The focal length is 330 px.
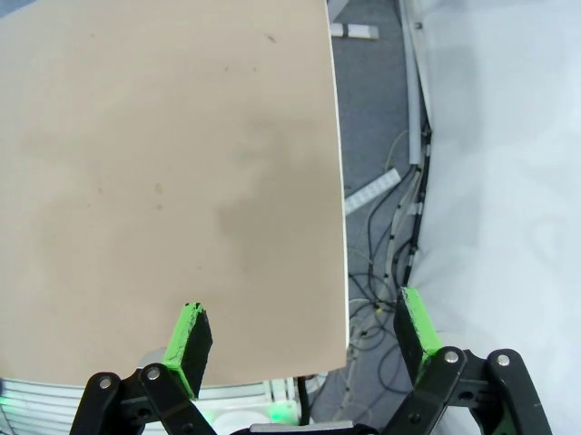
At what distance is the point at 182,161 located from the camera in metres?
0.38

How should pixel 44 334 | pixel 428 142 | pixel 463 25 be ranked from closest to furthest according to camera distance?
1. pixel 44 334
2. pixel 463 25
3. pixel 428 142

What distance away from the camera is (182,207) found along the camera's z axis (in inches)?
15.22

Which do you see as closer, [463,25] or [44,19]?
[44,19]

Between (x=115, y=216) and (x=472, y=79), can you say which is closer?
(x=115, y=216)

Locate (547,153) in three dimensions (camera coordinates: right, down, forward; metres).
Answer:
(0.655, -0.180, 0.645)

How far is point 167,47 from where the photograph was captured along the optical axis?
1.131ft

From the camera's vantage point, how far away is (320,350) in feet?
1.51

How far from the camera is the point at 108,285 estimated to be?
39.0 centimetres

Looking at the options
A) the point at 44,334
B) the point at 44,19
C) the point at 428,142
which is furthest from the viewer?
the point at 428,142

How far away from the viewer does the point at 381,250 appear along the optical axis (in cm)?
139.2

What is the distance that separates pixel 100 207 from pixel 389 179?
117.8 centimetres

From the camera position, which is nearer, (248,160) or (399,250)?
(248,160)

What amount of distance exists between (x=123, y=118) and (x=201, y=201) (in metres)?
0.14

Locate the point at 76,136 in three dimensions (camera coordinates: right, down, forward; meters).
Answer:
(-0.272, -0.112, 0.346)

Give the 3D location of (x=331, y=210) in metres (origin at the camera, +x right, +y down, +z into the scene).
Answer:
(0.052, -0.017, 0.419)

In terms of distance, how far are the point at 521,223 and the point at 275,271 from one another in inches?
29.51

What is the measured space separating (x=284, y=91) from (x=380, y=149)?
1.01 metres

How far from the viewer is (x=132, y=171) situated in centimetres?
36.9

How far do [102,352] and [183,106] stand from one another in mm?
366

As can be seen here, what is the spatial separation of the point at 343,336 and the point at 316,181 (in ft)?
0.76

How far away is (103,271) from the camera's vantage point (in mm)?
385

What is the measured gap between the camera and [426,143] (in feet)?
4.36
